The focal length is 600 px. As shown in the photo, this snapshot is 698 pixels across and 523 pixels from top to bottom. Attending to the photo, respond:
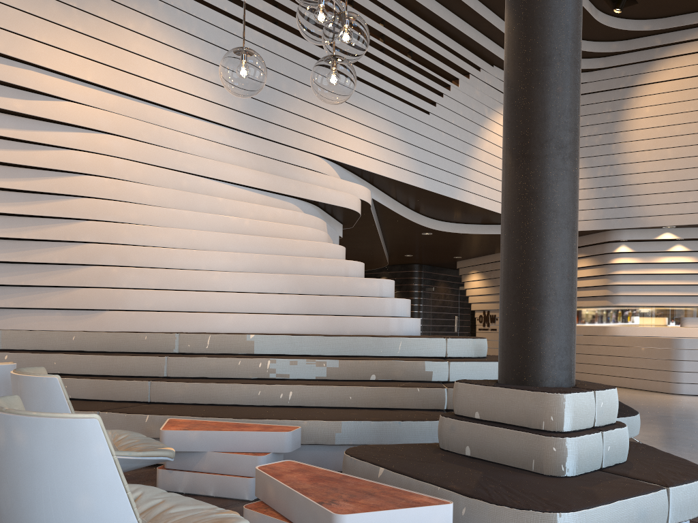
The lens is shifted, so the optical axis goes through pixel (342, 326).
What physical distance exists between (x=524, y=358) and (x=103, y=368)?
10.8 ft

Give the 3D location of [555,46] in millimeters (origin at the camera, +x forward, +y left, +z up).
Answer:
(2886, -1027, 1345)

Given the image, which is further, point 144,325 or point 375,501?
point 144,325

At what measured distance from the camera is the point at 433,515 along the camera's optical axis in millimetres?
2083

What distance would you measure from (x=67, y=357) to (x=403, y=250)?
373 inches

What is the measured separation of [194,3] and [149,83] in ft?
3.18

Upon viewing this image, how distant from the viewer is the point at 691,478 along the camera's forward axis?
8.60 feet

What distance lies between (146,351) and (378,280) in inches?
84.2

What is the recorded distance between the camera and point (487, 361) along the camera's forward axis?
4.81 meters

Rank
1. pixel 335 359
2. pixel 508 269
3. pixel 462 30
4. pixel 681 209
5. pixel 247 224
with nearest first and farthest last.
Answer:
pixel 508 269 < pixel 335 359 < pixel 247 224 < pixel 462 30 < pixel 681 209

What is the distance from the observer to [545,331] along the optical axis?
2886 millimetres

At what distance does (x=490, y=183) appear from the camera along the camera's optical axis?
9.56 metres

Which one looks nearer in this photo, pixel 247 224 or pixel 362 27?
pixel 362 27

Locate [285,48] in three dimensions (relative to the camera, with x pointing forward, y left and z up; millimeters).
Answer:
(6288, 587, 2909)

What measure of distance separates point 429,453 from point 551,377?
2.29 feet

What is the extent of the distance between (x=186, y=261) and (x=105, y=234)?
26.1 inches

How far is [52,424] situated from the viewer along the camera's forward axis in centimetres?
144

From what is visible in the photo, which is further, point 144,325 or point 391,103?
point 391,103

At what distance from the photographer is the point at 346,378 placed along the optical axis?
4.72 meters

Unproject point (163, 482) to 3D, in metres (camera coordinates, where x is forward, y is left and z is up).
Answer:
(3.51, 1.04, -0.91)

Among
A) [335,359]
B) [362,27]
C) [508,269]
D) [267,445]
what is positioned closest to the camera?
[362,27]

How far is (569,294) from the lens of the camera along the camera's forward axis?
9.57 ft

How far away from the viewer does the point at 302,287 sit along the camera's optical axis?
534 centimetres
